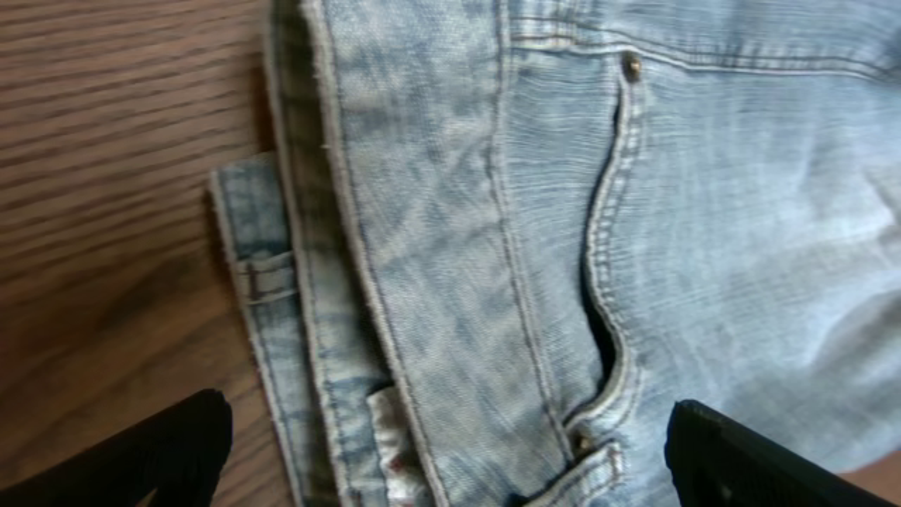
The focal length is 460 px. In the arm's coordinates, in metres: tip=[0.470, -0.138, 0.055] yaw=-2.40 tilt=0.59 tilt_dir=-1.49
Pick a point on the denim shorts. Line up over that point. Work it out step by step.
Denim shorts: pixel (589, 223)
Spot straight below the gripper: (436, 406)
Gap right in the picture ≈ 0.064 m
Gap up in the picture ≈ 0.045 m
Picture right, in the arm's axes = (cos(yaw), sin(yaw)) = (cos(-2.40), sin(-2.40)) = (-0.737, -0.675)
Picture up, in the arm's axes = (-sin(yaw), cos(yaw)) = (0.675, -0.737)
Move = gap right · picture right + gap up · picture up = 0.064 · (-0.737, -0.675) + 0.045 · (0.675, -0.737) = (-0.017, -0.076) m
Goal = tip + move = (0.470, -0.138) + (-0.017, -0.076) = (0.453, -0.214) m
Length of the move = √((-0.017)² + (-0.076)²) = 0.078 m
Already lined up (within 0.02 m)? 0.078 ≥ 0.02, so no
